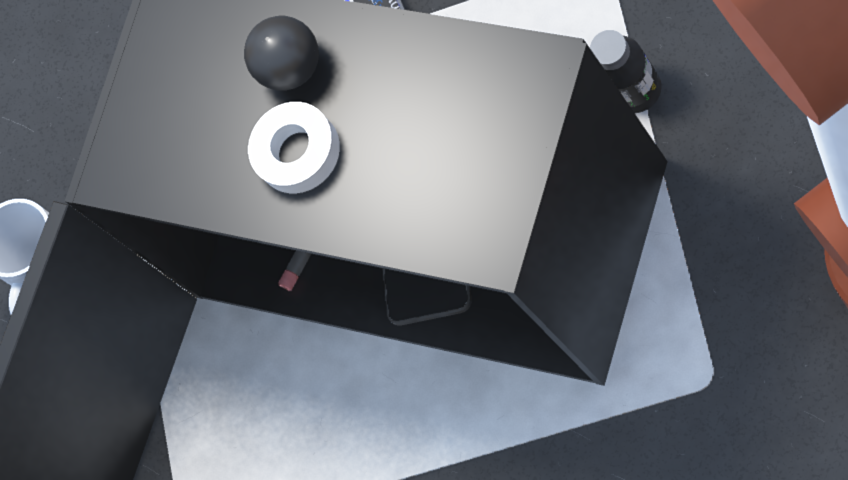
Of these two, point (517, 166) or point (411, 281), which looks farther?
point (411, 281)

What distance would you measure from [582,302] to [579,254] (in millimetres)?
46

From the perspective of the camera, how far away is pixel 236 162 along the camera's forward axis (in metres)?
1.939

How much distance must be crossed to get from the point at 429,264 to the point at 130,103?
29.4cm

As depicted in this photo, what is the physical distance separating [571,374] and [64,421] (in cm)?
41.1

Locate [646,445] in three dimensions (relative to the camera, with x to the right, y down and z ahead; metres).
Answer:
(0.178, 0.164, 2.032)

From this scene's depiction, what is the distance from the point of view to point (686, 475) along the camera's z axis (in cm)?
201.4

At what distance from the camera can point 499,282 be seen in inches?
72.29

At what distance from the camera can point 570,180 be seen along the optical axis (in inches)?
74.64

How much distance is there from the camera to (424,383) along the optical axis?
2.109 meters

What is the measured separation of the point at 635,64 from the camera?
2.062 metres

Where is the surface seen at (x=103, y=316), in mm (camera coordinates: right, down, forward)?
(-260, 62, 2061)

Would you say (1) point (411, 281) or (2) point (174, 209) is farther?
(1) point (411, 281)

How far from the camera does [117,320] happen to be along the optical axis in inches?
82.02

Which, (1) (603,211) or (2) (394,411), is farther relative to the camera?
(2) (394,411)

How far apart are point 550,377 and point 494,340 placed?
0.057 m

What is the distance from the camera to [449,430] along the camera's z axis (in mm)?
2089

